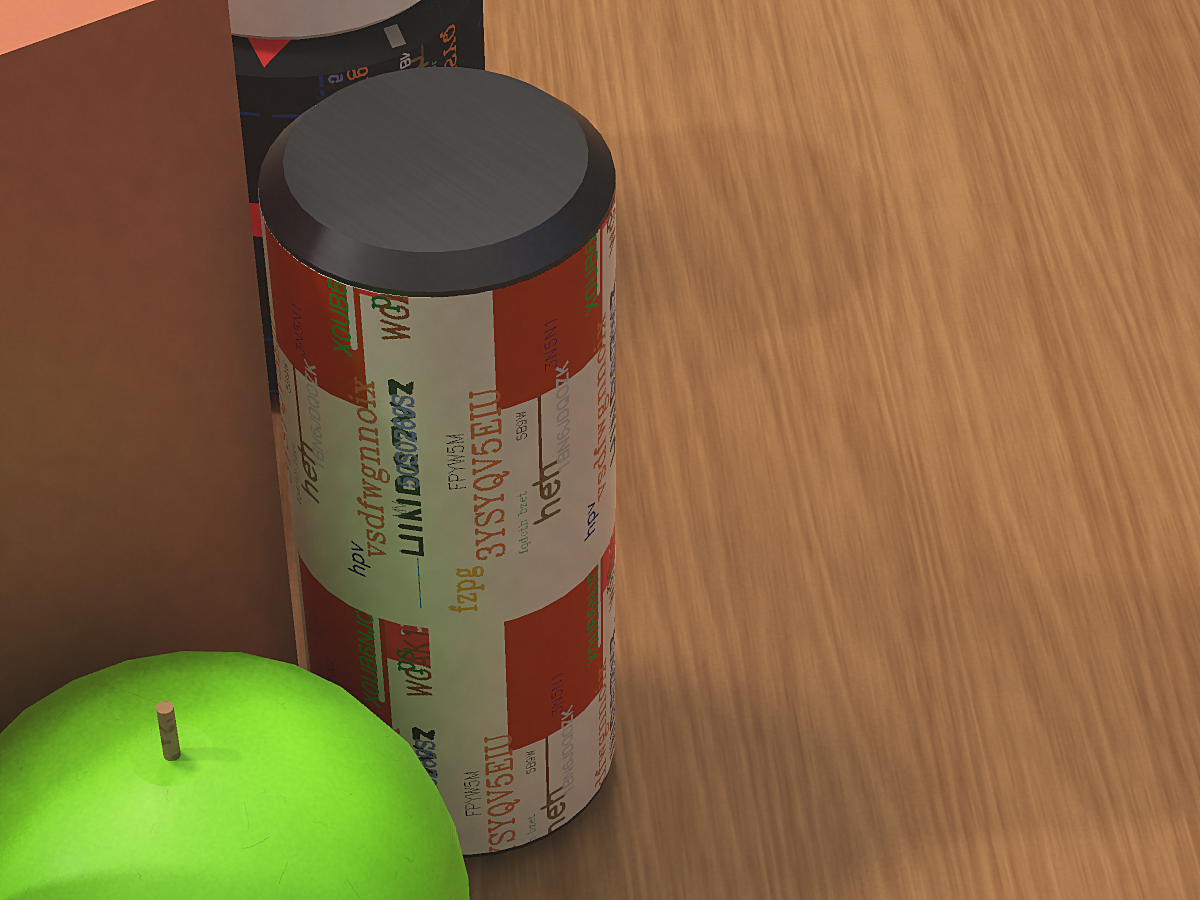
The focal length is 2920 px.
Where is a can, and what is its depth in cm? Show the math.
Location: (455, 428)
Opposite edges: (286, 462), (614, 462)
Size in the image = 614 - 286 = 328 px
True size ≈ 5.2 cm
Depth = focal length * true size / size in the image = 2920 * 5.2 / 328 = 46.3 cm
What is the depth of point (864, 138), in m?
0.655
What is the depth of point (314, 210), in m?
0.421
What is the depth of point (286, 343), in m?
0.438
